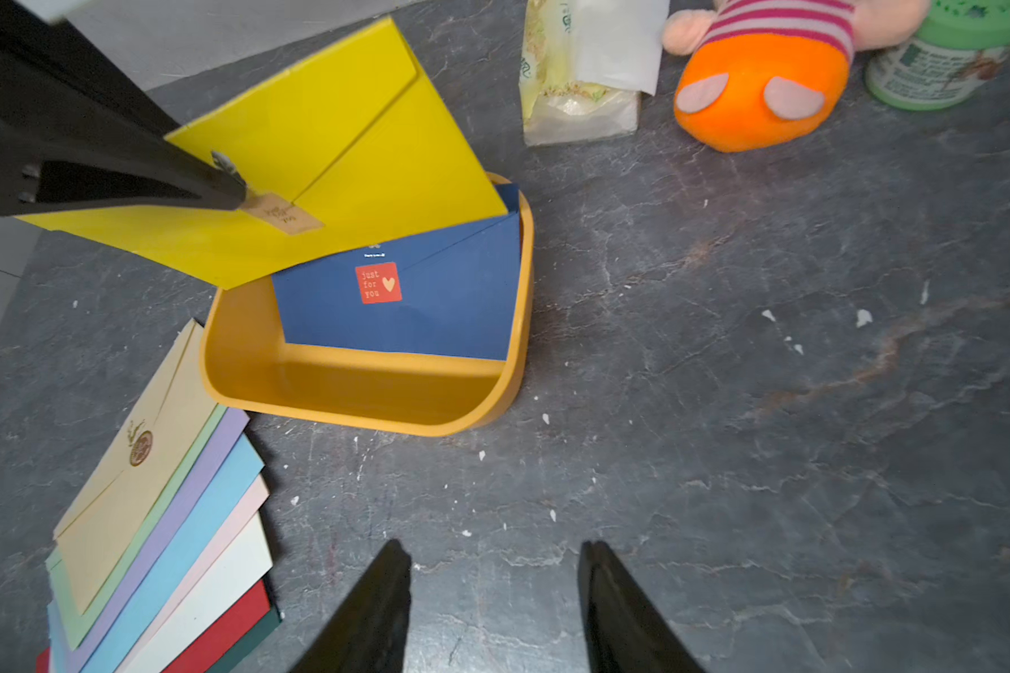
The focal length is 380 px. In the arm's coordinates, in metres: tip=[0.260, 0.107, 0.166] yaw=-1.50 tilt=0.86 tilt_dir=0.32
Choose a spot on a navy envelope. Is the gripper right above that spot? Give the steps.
Navy envelope: pixel (434, 317)
Spot straight below the gripper: (571, 518)
Offset right in the image ≈ -0.081 m
Offset up in the image ≈ 0.117 m
Image right, in the arm's axes = (cos(yaw), sin(yaw)) = (cos(-1.50), sin(-1.50)) = (0.071, -0.997)
Image up, in the arm's axes = (-sin(yaw), cos(yaw)) = (0.997, 0.071)
Move = offset right × image right + offset up × image up = -0.081 × (0.071, -0.997) + 0.117 × (0.997, 0.071) = (0.111, 0.089) m
Target = tip + move = (0.260, 0.107) + (0.111, 0.089) = (0.371, 0.196) m
Length of the move = √(0.111² + 0.089²) = 0.142 m
Lined up (within 0.02 m)? 0.142 ≥ 0.02, so no
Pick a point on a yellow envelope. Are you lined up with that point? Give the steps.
Yellow envelope: pixel (329, 153)
Spot straight below the gripper: (571, 518)
Offset right in the image ≈ -0.074 m
Offset up in the image ≈ 0.136 m
Image right, in the arm's axes = (cos(yaw), sin(yaw)) = (cos(-1.50), sin(-1.50)) = (0.071, -0.997)
Image up, in the arm's axes = (-sin(yaw), cos(yaw)) = (0.997, 0.071)
Move = offset right × image right + offset up × image up = -0.074 × (0.071, -0.997) + 0.136 × (0.997, 0.071) = (0.130, 0.083) m
Target = tip + move = (0.260, 0.107) + (0.130, 0.083) = (0.390, 0.190) m
Length of the move = √(0.130² + 0.083²) = 0.154 m
Lined up (within 0.02 m)? 0.154 ≥ 0.02, so no
